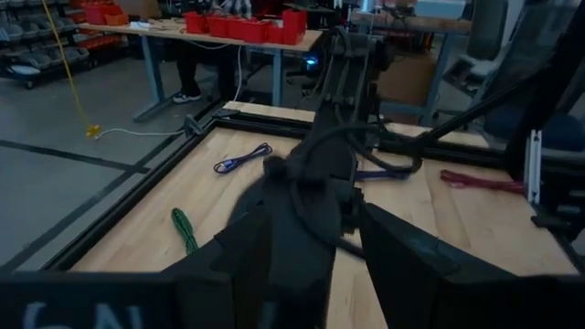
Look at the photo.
Prompt: The point at (418, 278) vs the point at (169, 92), which is nearer the lens?
Response: The nearer one is the point at (418, 278).

Prompt: The point at (96, 132) vs the point at (295, 79), which is nearer the lens?
Response: The nearer one is the point at (96, 132).

Prompt: The point at (228, 310) vs the point at (189, 217), which is nearer the lens?
Response: The nearer one is the point at (228, 310).

